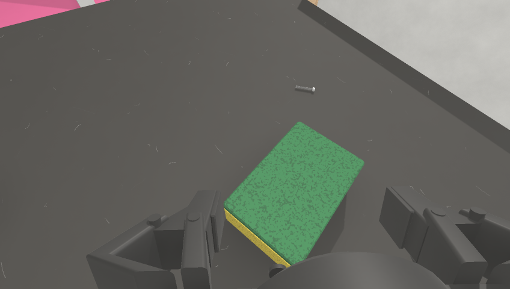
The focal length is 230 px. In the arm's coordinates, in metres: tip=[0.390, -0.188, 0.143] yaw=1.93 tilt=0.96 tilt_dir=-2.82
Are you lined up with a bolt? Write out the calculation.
Bolt: pixel (306, 88)
Where the gripper would land if lowered straight down: (285, 230)
Gap right in the image ~ 0.045 m
Gap up in the image ~ 0.172 m
Image right, in the arm's axes = (cos(yaw), sin(yaw)) = (cos(1.93), sin(1.93)) = (-0.352, 0.936)
Image up, in the arm's axes = (-sin(yaw), cos(yaw)) = (-0.936, -0.352)
Move = gap right * image right + gap up * image up = 0.045 * (-0.352, 0.936) + 0.172 * (-0.936, -0.352) = (-0.177, -0.018) m
New position = tip + move = (0.390, -0.188) + (-0.177, -0.018) = (0.213, -0.206) m
Distance to move = sqrt((-0.177)**2 + (-0.018)**2) = 0.178 m
Lined up (within 0.02 m)? 0.178 >= 0.02, so no
